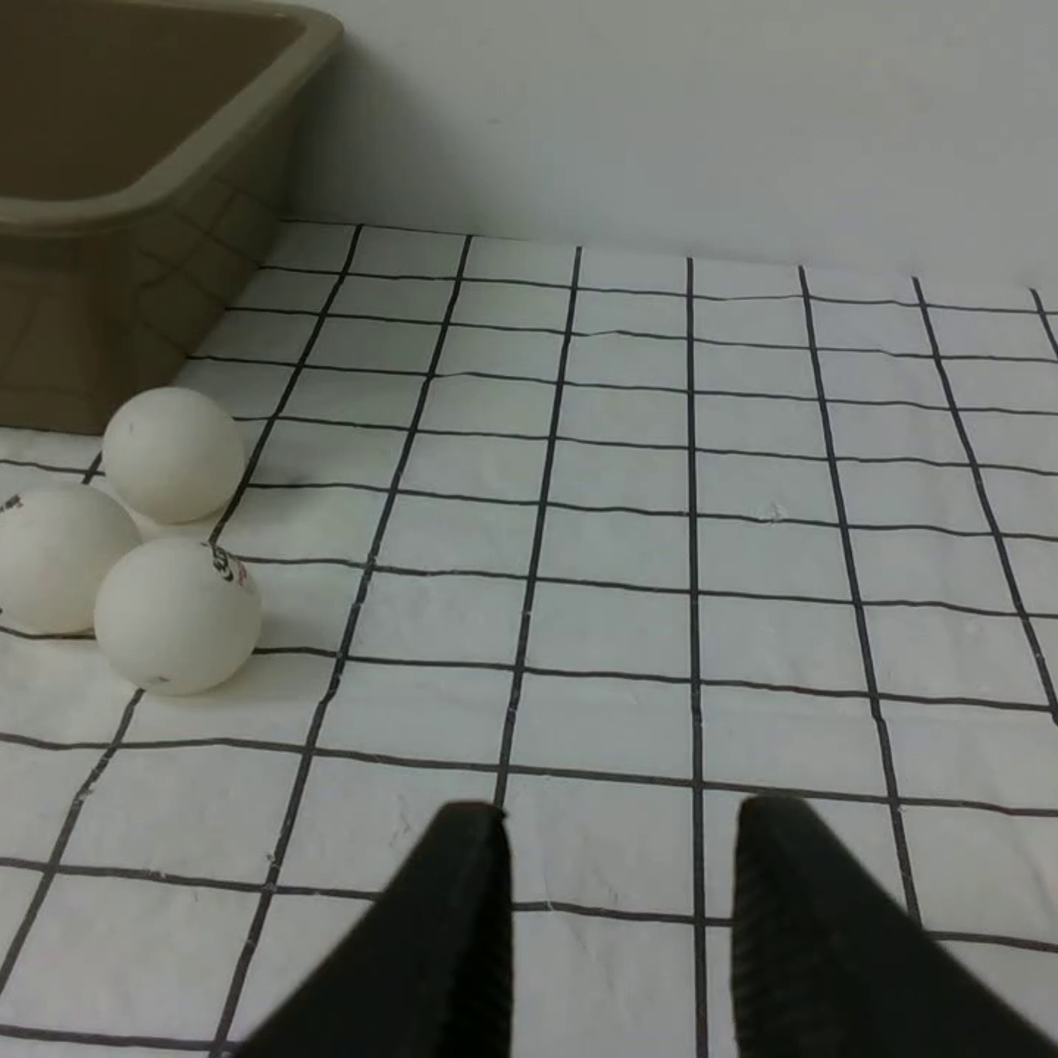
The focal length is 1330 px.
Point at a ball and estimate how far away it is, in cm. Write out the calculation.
Pixel: (178, 597)
Opposite edges: (96, 616), (260, 616)
Size in the image = 260 − 96 = 164 px
Real size ≈ 3.9 cm
Depth = focal length × real size / size in the image = 1330 × 3.9 / 164 = 31.6 cm
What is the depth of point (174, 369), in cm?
46.8
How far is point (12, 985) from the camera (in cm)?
27.4
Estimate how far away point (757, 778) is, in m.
0.332
